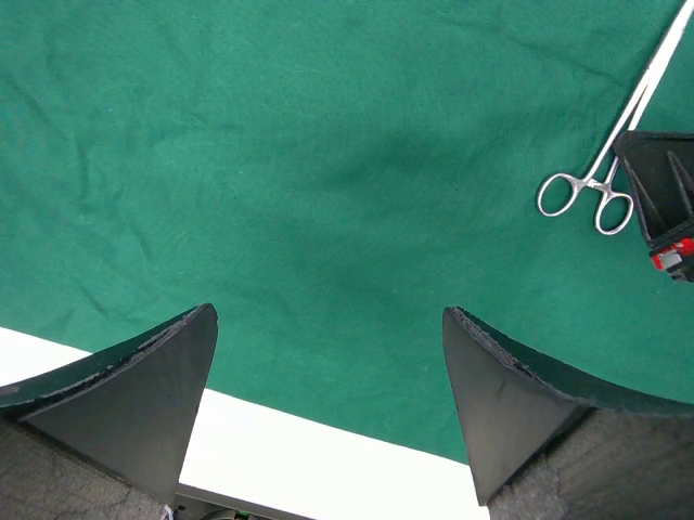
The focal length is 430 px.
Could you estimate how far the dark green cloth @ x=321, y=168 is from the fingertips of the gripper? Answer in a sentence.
Distance is 14.4 centimeters.

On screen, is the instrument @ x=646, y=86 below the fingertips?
No.

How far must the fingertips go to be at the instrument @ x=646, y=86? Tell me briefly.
Close to 24.5 centimeters.

